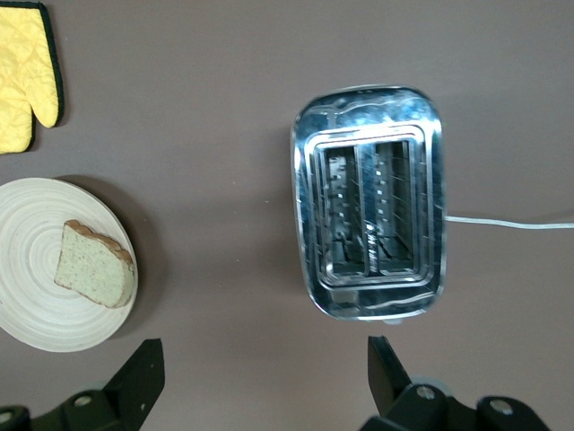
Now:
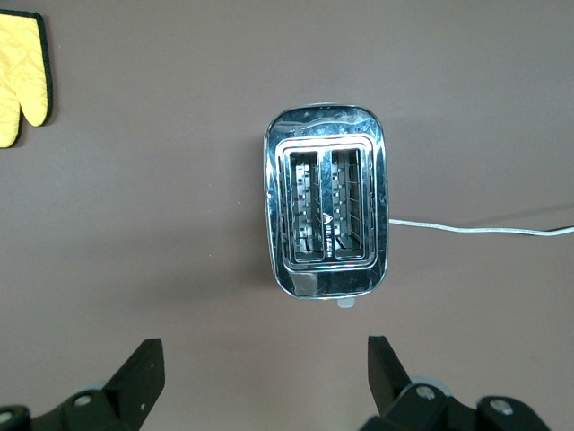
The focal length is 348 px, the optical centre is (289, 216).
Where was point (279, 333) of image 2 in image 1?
[315, 343]
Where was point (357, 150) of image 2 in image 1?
[405, 142]
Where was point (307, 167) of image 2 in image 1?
[342, 160]
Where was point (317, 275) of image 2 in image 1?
[359, 292]
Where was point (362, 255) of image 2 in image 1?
[413, 268]
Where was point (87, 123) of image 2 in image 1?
[100, 121]
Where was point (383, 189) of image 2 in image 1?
[439, 189]
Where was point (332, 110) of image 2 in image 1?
[373, 94]
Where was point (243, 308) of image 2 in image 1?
[275, 316]
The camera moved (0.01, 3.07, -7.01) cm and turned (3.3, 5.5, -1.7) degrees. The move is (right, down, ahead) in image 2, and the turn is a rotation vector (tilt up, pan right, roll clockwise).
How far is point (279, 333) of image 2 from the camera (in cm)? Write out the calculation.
Match in image 1: (315, 343)
Lens distortion: small
With the camera's turn undone = (315, 343) rotated by (-3.3, -5.5, 1.7) degrees = (278, 366)
Disparity in y = 366 − 333 = 33 px
Pixels from centre = 366 − 216 = 150 px
Depth = (focal length × move down − pixels from centre × move ahead) / disparity = (348 × 3.07 − 150 × (-7.01)) / 33 = (1068.36 − (-1051.5)) / 33 = 2119.86 / 33 = 64.2 cm
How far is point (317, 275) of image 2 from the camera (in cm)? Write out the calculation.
Match in image 1: (359, 292)
Lens distortion: small
With the camera's turn undone = (359, 292) rotated by (-3.3, -5.5, 1.7) degrees = (323, 314)
Disparity in y = 314 − 275 = 39 px
Pixels from centre = 314 − 216 = 98 px
Depth = (focal length × move down − pixels from centre × move ahead) / disparity = (348 × 3.07 − 98 × (-7.01)) / 39 = (1068.36 − (-686.98)) / 39 = 1755.34 / 39 = 45.0 cm
